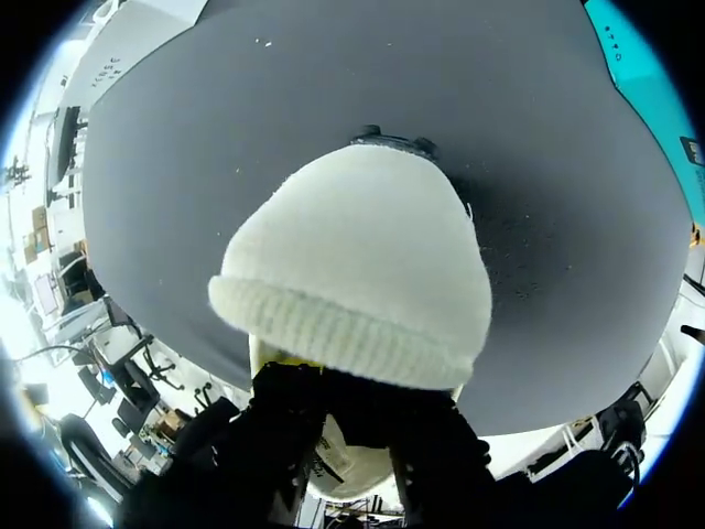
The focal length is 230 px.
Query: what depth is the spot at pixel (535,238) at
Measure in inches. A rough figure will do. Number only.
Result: 5
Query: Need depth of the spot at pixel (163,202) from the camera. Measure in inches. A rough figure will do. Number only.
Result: 6
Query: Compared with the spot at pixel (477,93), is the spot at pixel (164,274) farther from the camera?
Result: Yes.
